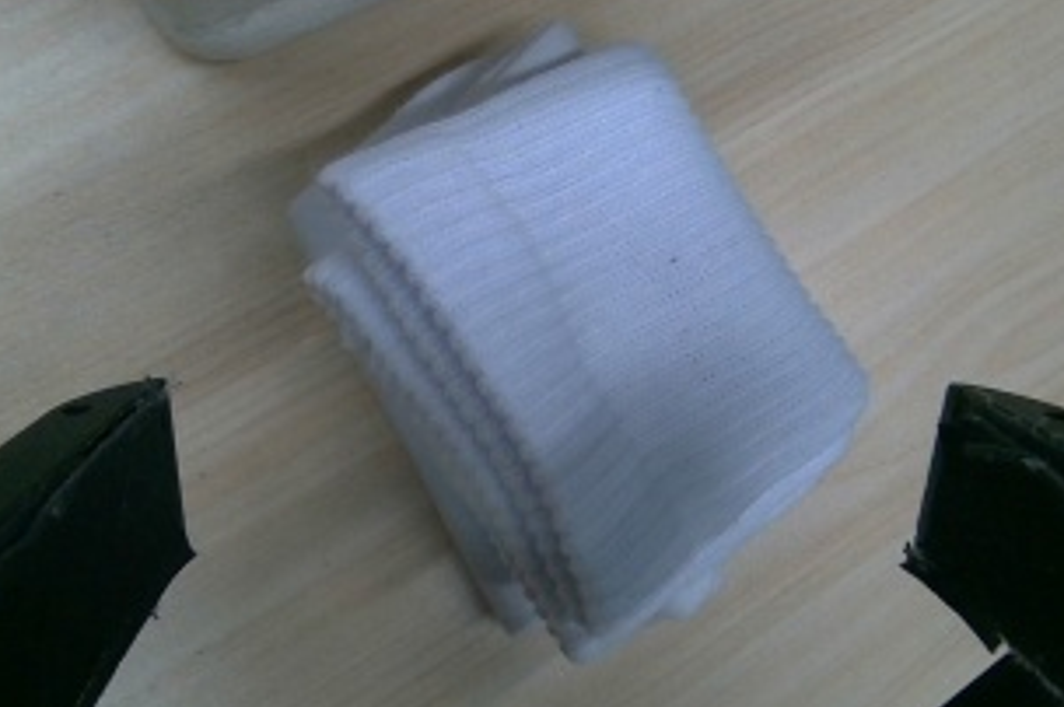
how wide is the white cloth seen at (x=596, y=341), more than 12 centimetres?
no

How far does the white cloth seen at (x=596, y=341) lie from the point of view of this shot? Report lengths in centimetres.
10.7 centimetres

